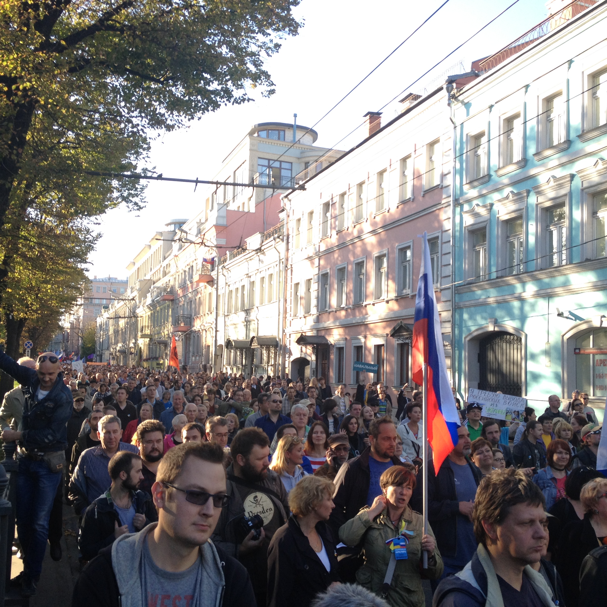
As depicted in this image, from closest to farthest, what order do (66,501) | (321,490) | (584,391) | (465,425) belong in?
(321,490), (465,425), (66,501), (584,391)

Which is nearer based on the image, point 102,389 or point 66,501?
point 66,501

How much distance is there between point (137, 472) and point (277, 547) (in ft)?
3.85

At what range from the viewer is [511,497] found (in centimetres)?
301

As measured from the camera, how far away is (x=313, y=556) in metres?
4.18

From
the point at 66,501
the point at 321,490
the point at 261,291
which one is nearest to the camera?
the point at 321,490

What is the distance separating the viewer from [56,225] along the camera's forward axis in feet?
74.0

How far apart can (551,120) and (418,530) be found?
16850mm

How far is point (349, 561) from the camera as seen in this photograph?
15.6 feet

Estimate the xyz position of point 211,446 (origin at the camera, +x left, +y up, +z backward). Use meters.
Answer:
(0.34, -0.53, -2.58)

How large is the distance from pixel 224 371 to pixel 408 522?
4441 cm

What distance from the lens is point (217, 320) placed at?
49.4 metres

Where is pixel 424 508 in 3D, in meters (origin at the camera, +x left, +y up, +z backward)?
(-0.87, -1.46, -5.00)

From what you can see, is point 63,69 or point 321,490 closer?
point 321,490

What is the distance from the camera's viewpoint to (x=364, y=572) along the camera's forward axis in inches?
184

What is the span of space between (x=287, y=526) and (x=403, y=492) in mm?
922

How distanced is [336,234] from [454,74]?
1052 cm

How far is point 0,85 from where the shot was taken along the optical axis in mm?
12430

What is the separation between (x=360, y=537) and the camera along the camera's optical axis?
4664 mm

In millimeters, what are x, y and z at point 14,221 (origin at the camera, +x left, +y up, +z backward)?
(6600, 1867, -15992)

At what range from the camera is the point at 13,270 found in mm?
21312

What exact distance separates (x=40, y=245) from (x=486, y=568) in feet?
62.3
